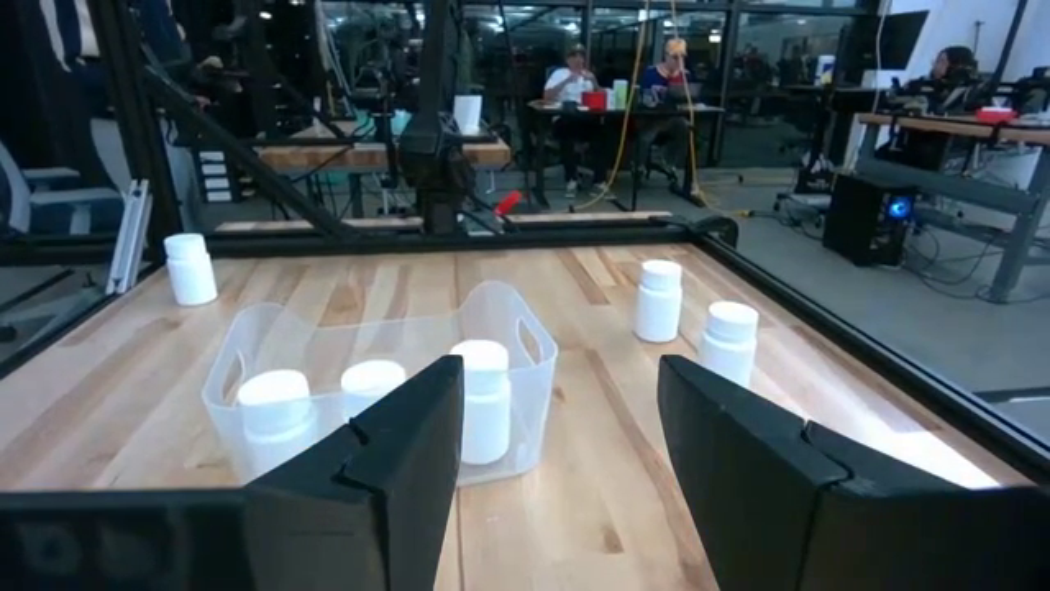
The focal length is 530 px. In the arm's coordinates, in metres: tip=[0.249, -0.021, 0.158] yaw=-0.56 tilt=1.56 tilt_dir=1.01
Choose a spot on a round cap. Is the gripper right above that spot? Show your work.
Round cap: at (730, 317)
Spot straight below the gripper: below the image
Error right in the image ≈ 0.143 m
Error up in the image ≈ 0.267 m
Image right, in the arm's axes = (cos(yaw), sin(yaw)) = (cos(-0.56), sin(-0.56)) = (0.847, -0.531)
Image up, in the arm's axes = (-sin(yaw), cos(yaw)) = (0.531, 0.847)
Move = error right × image right + error up × image up = 0.143 × (0.847, -0.531) + 0.267 × (0.531, 0.847) = (0.263, 0.150) m
Target = tip + move = (0.249, -0.021) + (0.263, 0.150) = (0.512, 0.129) m
Distance to move = √(0.263² + 0.150²) = 0.303 m
Lined up (within 0.02 m)? 0.303 ≥ 0.02, so no
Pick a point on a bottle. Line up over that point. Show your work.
Bottle: at (658, 314)
Spot straight below the gripper: below the image
Error right in the image ≈ 0.115 m
Error up in the image ≈ 0.364 m
Image right, in the arm's axes = (cos(yaw), sin(yaw)) = (cos(-0.56), sin(-0.56)) = (0.847, -0.531)
Image up, in the arm's axes = (-sin(yaw), cos(yaw)) = (0.531, 0.847)
Move = error right × image right + error up × image up = 0.115 × (0.847, -0.531) + 0.364 × (0.531, 0.847) = (0.291, 0.247) m
Target = tip + move = (0.249, -0.021) + (0.291, 0.247) = (0.540, 0.226) m
Distance to move = √(0.291² + 0.247²) = 0.382 m
Lined up before the move (within 0.02 m)? 0.382 ≥ 0.02, so no
